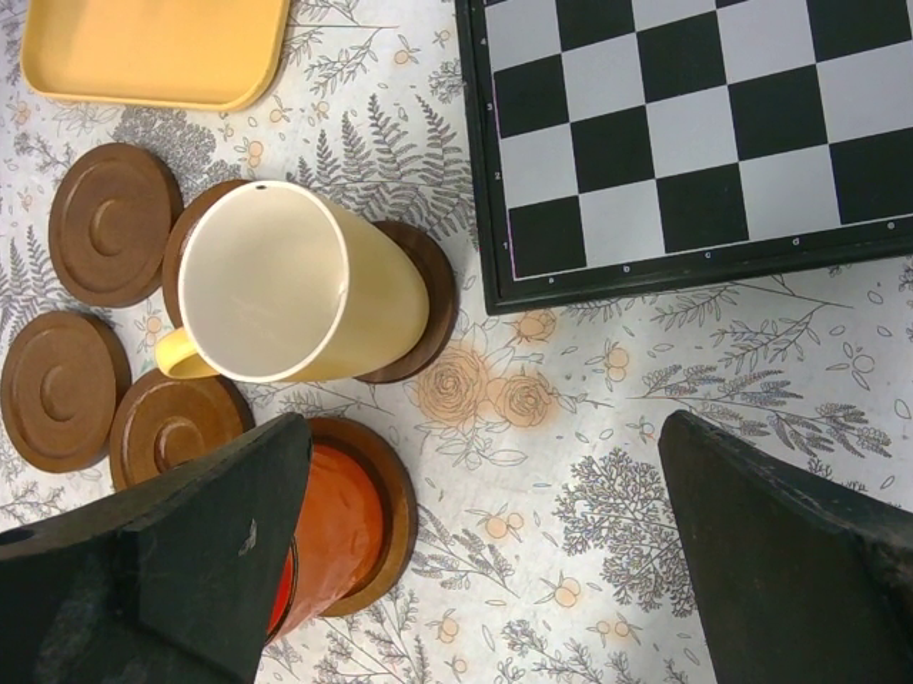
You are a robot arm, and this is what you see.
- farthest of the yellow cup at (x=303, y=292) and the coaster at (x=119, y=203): the coaster
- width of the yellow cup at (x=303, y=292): 77 mm
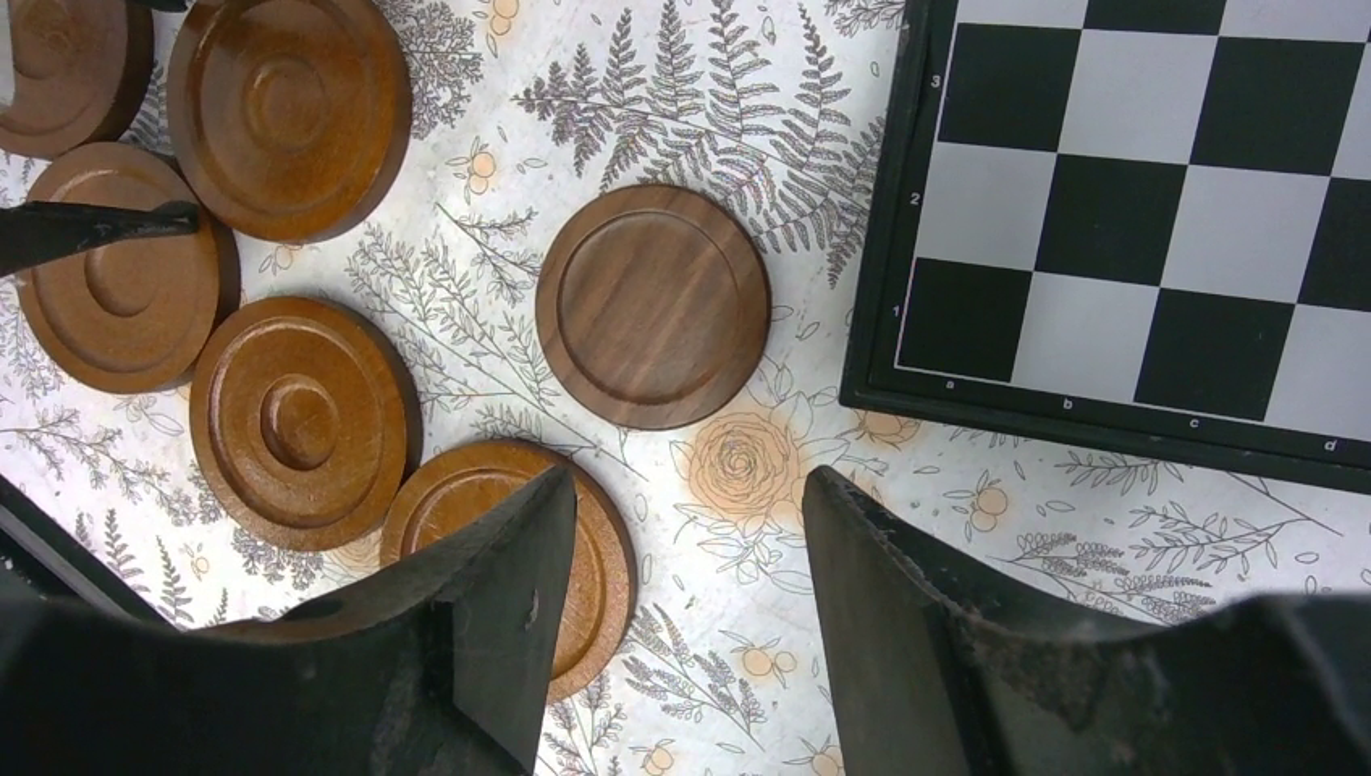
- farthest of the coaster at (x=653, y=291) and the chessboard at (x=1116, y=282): the coaster
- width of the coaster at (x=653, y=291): 88 mm
